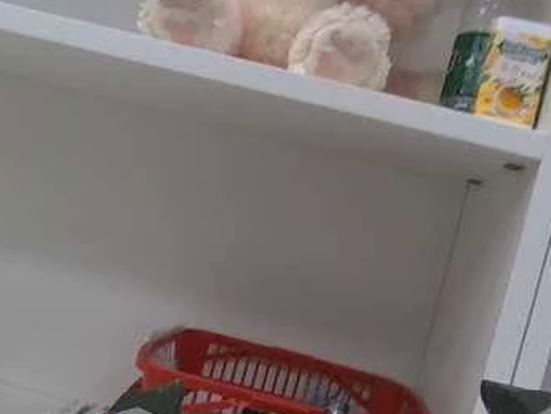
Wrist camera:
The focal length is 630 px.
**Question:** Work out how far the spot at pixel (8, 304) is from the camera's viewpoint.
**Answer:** 68.5 cm

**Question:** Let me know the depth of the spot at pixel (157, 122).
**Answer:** 67.5 cm

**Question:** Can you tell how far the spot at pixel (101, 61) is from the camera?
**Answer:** 46.9 cm

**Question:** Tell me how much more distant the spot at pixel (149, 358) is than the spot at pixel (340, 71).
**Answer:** 7.3 cm

